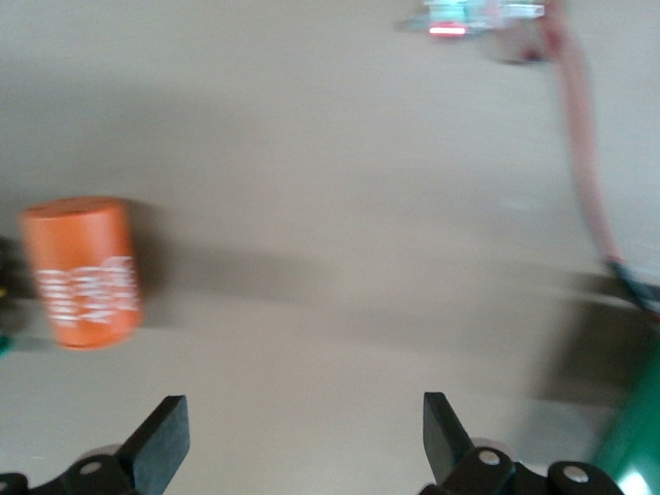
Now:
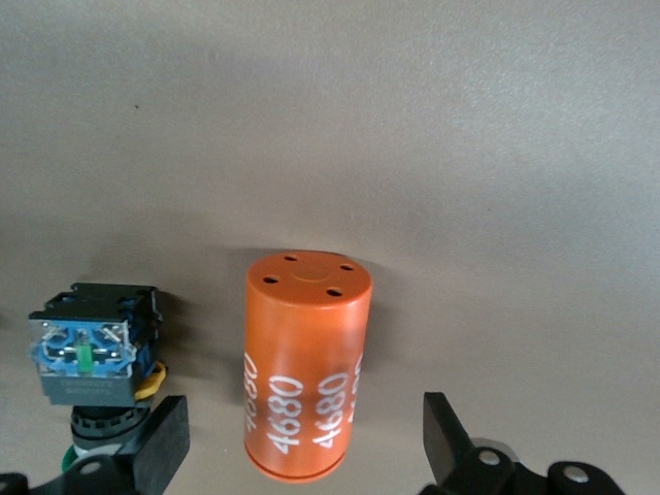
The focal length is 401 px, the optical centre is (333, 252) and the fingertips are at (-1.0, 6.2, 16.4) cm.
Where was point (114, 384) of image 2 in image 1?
out of view
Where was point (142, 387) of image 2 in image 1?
out of view
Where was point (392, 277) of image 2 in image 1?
[145, 207]
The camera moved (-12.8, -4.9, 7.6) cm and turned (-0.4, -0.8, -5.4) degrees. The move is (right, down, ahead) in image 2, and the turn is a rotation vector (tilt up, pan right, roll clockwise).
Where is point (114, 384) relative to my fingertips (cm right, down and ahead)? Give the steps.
Same point in image 1: out of view, so can't triangulate
Estimated depth ≈ 15.1 cm
Right of the camera = (x - centre x) × depth / focal length = (114 - 333) × 15.1 / 401 = -8.2 cm
Down from the camera = (y - centre y) × depth / focal length = (384 - 252) × 15.1 / 401 = 5.0 cm
From the fingertips = (right, down, depth) - fingertips = (-8.2, 5.0, 15.1) - (-1.0, 6.2, 16.4) = (-7.2, -1.2, -1.3) cm
Would closing now pinch that exact spot? no
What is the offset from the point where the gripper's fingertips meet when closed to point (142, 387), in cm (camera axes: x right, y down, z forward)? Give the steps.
Same point in image 1: out of view, so can't triangulate
Estimated depth ≈ 15.8 cm
Right of the camera = (x - centre x) × depth / focal length = (142 - 333) × 15.8 / 401 = -7.5 cm
Down from the camera = (y - centre y) × depth / focal length = (387 - 252) × 15.8 / 401 = 5.3 cm
From the fingertips = (right, down, depth) - fingertips = (-7.5, 5.3, 15.8) - (-1.0, 6.2, 16.4) = (-6.5, -0.9, -0.6) cm
Would closing now pinch that exact spot? no
